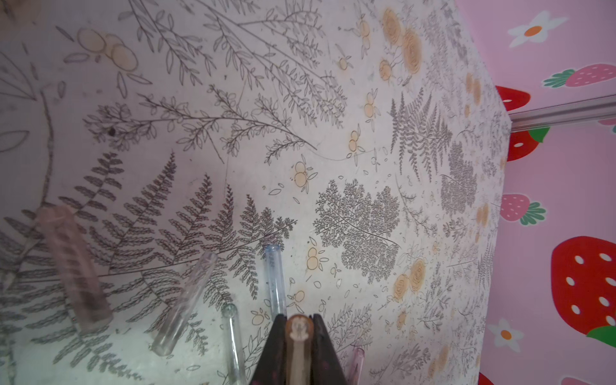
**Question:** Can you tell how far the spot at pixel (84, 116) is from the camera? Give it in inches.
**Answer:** 3.3

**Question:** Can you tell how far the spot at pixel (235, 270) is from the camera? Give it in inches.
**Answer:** 4.9

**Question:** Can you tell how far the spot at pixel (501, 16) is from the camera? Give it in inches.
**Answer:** 12.3

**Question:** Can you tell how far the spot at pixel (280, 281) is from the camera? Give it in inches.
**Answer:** 5.2

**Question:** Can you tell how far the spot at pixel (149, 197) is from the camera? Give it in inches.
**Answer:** 3.8

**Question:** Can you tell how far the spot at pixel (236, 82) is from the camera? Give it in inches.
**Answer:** 4.6

